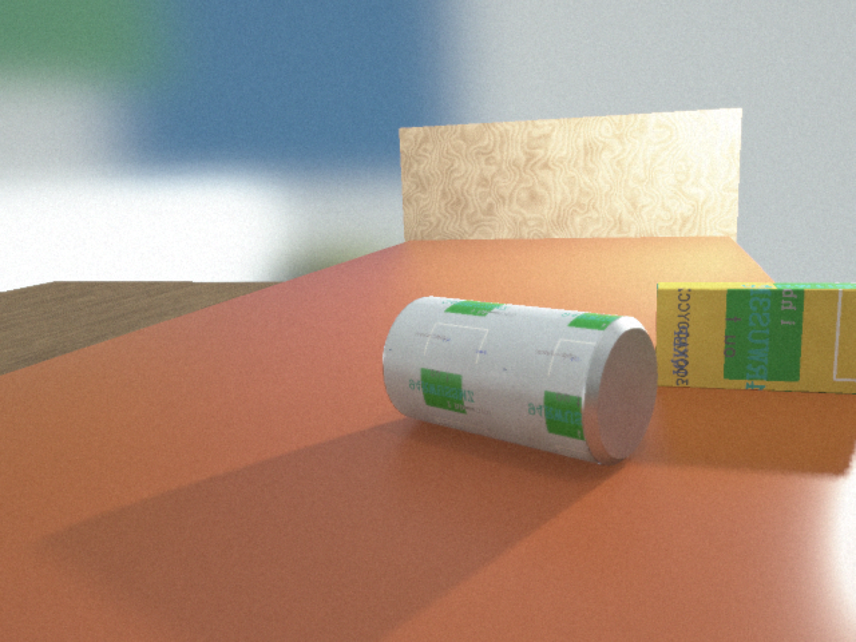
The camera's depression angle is 11 degrees.
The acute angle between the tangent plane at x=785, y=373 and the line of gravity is 0 degrees.
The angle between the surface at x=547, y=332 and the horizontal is 34 degrees.
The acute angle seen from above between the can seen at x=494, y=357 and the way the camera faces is 49 degrees.
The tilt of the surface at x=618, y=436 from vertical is 0 degrees.
